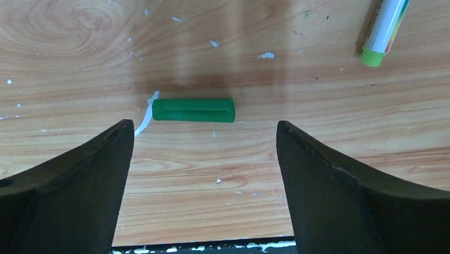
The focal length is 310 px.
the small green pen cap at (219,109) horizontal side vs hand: Right
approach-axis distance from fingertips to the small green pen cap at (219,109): 0.4 in
